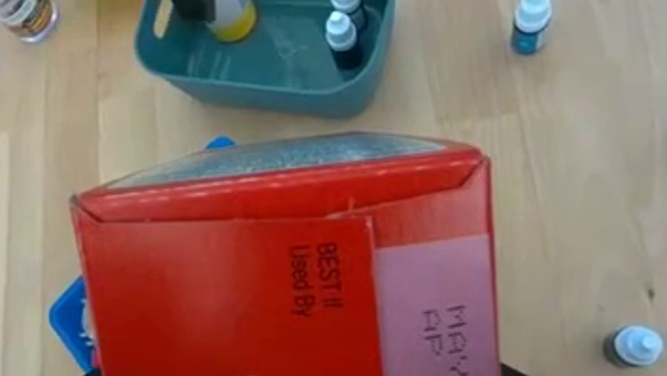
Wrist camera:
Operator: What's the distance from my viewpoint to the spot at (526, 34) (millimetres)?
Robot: 374 mm, roughly.
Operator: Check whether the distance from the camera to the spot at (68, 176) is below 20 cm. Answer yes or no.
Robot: no
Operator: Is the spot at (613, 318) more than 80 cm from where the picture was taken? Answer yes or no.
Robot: no
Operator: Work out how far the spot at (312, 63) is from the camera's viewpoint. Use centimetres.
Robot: Looks like 41.7 cm.
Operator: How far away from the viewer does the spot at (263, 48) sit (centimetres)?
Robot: 42.8 cm from the camera.
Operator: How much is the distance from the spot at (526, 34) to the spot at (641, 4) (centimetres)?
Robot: Best guess: 7.0 cm.
